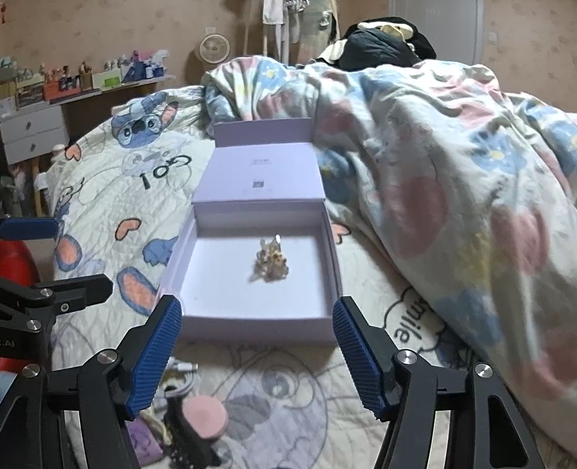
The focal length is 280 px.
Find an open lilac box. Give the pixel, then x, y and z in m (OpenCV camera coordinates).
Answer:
[190,251], at (-0.155, 0.027, 0.430)

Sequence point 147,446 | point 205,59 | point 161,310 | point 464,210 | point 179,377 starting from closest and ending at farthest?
1. point 161,310
2. point 147,446
3. point 179,377
4. point 464,210
5. point 205,59

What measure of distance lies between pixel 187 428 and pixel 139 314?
190mm

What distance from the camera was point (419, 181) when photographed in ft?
1.228

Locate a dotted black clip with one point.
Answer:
(190, 465)

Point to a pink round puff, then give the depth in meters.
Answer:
(207, 416), 0.241 meters

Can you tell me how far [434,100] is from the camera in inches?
15.97

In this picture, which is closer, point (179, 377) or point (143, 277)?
point (179, 377)

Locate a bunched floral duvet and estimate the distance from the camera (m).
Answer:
(470,186), 0.312 m

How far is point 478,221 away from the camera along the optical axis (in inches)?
11.86

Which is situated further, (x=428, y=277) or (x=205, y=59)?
(x=205, y=59)

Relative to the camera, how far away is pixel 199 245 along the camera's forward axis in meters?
0.455

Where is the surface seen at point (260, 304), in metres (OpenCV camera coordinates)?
(-0.037, 0.094, 0.372)

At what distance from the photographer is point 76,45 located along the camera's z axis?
1143 millimetres

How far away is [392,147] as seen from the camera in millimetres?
429

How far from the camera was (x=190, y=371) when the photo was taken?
11.38 inches

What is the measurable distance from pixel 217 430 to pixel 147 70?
1.756m

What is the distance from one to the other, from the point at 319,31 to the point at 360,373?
199.7 centimetres

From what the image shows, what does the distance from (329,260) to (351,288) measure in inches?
2.05

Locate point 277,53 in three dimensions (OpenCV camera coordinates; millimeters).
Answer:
(-48, -1204, 1611)

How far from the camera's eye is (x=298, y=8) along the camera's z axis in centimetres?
146.9
